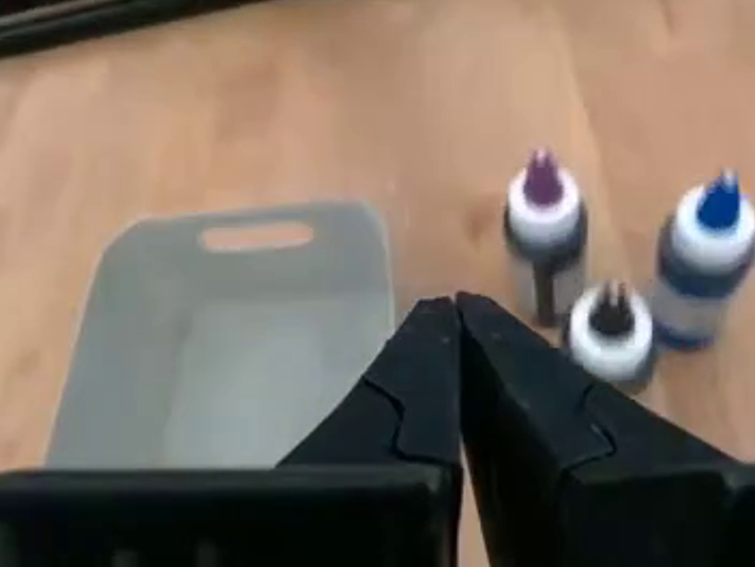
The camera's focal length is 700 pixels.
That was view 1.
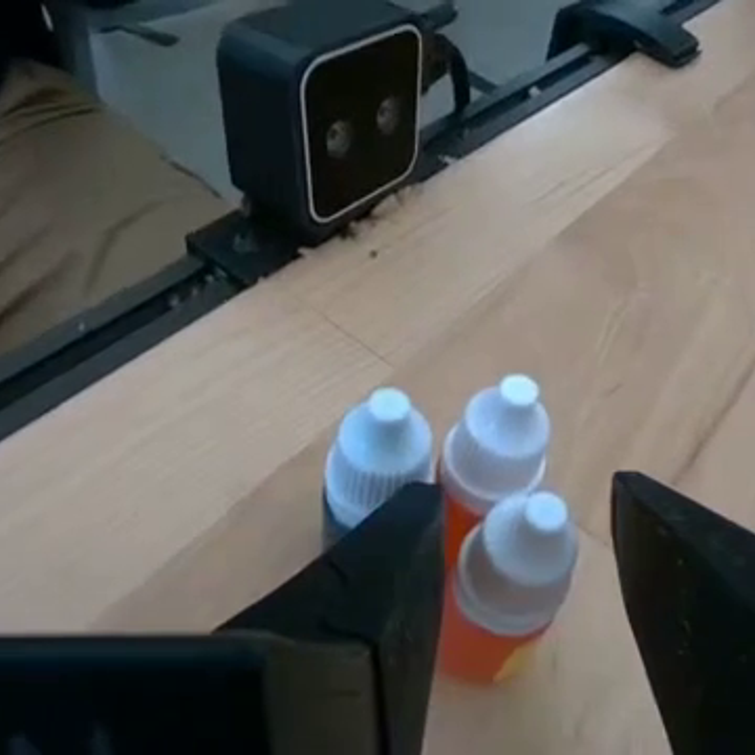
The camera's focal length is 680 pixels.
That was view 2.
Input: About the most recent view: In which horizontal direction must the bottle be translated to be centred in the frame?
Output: left
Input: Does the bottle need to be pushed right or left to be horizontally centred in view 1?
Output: left
